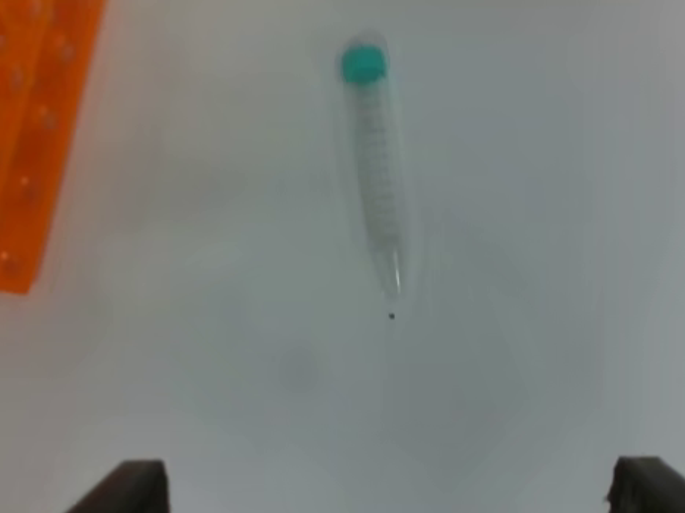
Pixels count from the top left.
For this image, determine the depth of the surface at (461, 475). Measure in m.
About 0.366 meters from the camera.
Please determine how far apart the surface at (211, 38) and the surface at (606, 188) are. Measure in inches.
approx 7.9 inches
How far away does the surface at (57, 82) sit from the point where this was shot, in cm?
It's 39.5 centimeters away.
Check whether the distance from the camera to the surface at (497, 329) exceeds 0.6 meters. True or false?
false
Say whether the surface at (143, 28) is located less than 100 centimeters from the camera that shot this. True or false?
true
